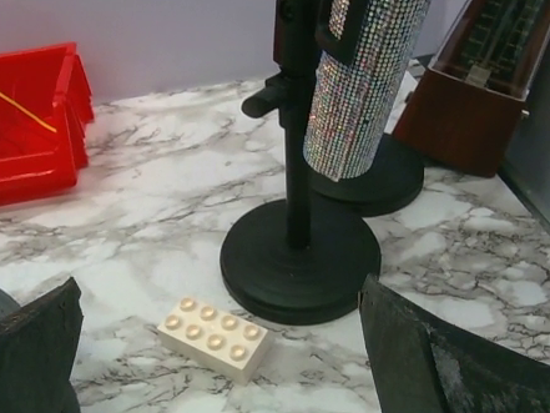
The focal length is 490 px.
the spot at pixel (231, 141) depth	0.50 m.
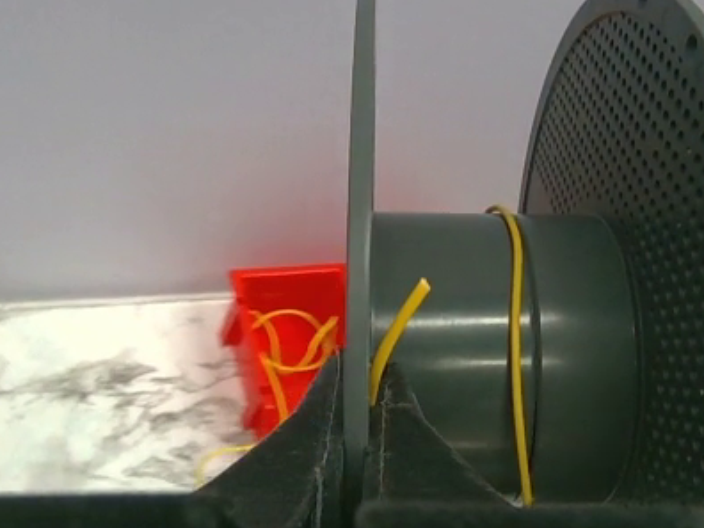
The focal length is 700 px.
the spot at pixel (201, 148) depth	0.56 m.
